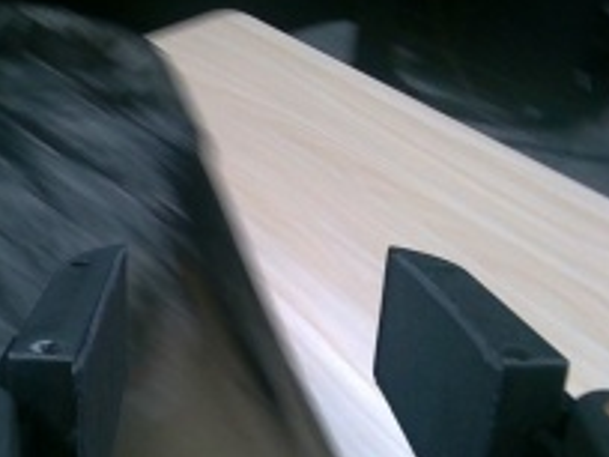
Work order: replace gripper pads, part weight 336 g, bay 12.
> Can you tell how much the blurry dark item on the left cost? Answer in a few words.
No, the photo can't show its price.
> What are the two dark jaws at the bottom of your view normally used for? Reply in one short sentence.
They are normally used for gripping and holding objects.
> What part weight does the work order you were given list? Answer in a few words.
336 g
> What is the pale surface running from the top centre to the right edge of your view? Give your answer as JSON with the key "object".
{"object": "light surface with a wood-grain look"}
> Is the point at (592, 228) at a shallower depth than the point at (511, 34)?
Yes
